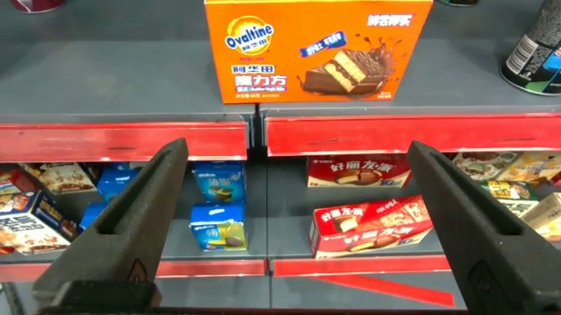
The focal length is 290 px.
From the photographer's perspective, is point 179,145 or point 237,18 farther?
point 237,18

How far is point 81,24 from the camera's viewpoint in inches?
15.70

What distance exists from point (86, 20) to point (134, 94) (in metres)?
0.20

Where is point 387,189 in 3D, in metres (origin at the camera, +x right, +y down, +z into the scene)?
(0.271, 0.080, 0.718)

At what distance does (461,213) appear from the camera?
8.8 centimetres

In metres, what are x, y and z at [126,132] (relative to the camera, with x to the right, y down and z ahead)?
(-0.155, -0.026, 0.291)

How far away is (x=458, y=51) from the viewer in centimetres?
35.9

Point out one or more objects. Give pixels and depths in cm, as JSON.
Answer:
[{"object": "orange cake box", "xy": [320, 48], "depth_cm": 25.5}]

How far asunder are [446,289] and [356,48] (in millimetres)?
931

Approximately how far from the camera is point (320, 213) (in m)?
0.57

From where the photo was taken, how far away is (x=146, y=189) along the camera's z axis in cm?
9.2

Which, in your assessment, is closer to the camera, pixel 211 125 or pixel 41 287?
pixel 41 287

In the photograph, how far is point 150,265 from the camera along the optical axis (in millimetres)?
86

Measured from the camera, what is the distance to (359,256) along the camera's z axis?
618 millimetres

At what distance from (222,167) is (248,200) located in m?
0.16

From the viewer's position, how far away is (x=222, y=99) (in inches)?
12.03

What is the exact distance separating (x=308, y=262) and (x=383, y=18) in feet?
1.71

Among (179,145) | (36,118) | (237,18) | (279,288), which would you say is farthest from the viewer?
(279,288)
